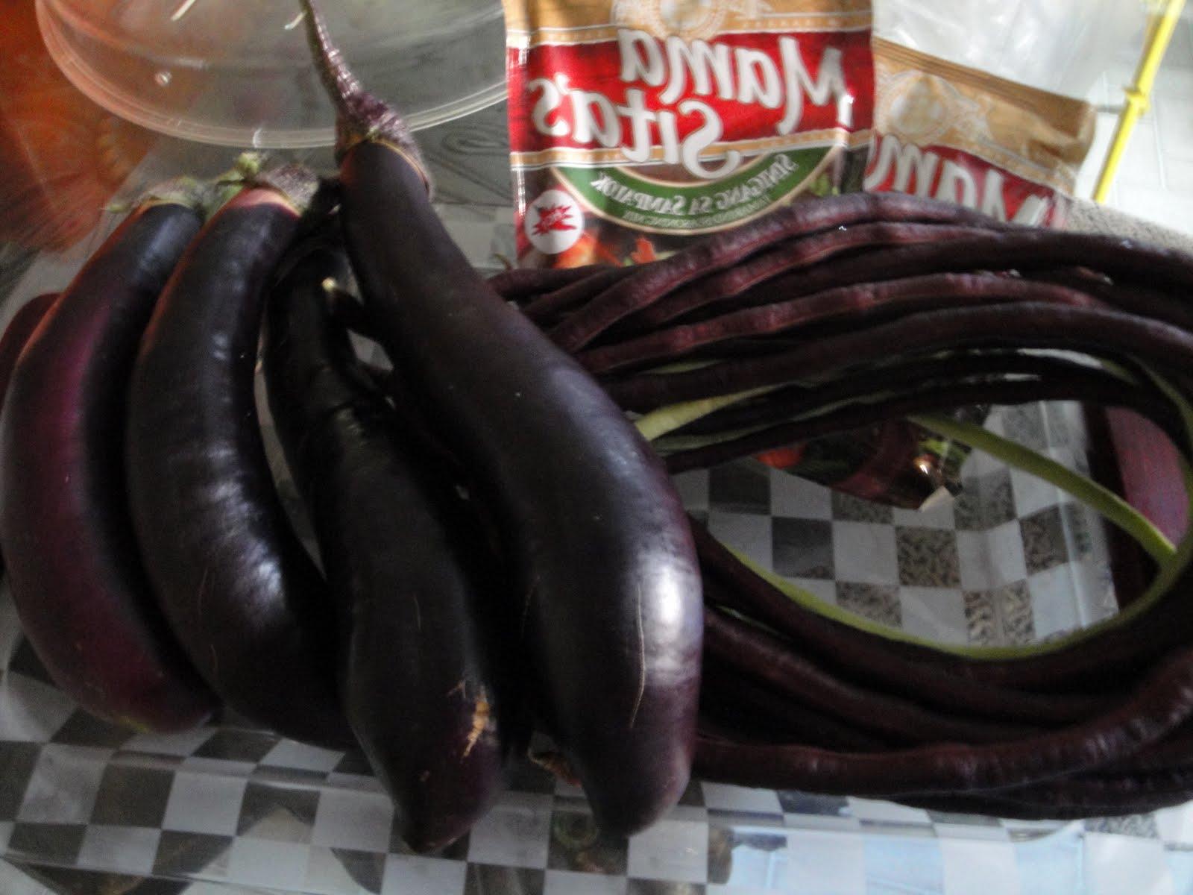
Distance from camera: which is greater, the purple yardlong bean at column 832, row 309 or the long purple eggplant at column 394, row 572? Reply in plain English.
My answer is the purple yardlong bean.
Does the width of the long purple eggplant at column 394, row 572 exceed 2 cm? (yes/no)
yes
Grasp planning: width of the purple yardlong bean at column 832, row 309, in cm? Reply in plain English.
Around 0.8 cm across.
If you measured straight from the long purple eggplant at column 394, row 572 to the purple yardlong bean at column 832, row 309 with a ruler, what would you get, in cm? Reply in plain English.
That's roughly 16.9 cm.
